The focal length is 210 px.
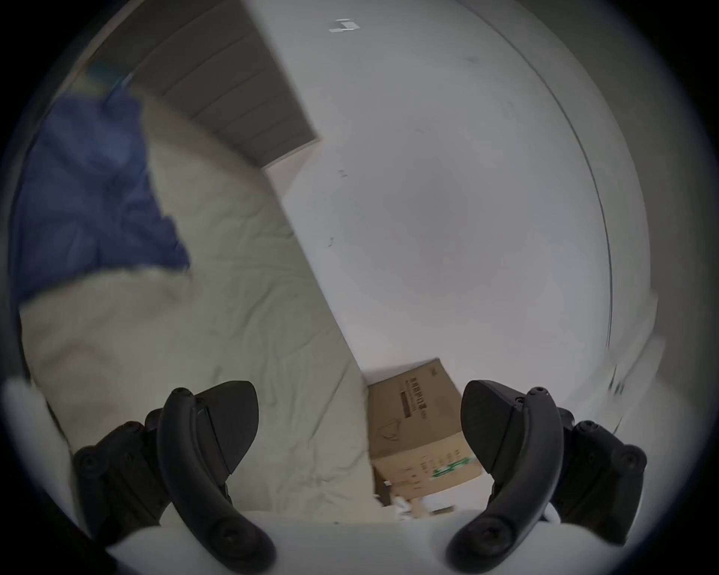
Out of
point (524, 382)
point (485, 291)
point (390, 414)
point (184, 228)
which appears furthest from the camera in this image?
point (524, 382)

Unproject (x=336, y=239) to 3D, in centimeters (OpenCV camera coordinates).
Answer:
(-12.8, -27.0, 114.4)

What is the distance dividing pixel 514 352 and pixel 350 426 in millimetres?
1337

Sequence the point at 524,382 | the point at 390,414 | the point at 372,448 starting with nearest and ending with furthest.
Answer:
1. the point at 372,448
2. the point at 390,414
3. the point at 524,382

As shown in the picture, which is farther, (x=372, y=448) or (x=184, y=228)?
(x=372, y=448)

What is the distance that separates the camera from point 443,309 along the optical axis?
123.8cm

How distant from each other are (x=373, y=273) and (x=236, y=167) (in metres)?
0.861

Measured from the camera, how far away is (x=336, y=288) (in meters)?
1.199

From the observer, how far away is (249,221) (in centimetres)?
61.6

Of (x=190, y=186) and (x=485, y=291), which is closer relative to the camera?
(x=190, y=186)

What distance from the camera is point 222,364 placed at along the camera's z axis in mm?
312

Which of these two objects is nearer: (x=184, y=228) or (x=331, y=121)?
(x=184, y=228)

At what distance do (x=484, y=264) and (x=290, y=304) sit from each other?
3.744ft

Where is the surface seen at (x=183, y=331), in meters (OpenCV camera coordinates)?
(-0.272, 0.066, 0.252)

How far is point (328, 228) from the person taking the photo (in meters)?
1.131

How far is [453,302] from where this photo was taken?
1.230 m

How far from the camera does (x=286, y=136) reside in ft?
2.754

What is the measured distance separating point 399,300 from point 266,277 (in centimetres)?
80.3

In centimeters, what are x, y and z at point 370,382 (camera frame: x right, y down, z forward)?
(6.9, 62.9, 134.0)

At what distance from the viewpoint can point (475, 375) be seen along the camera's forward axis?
1345mm

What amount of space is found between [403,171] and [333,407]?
121.8 cm

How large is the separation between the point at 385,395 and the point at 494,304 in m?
0.918

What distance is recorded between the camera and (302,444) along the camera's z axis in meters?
0.425
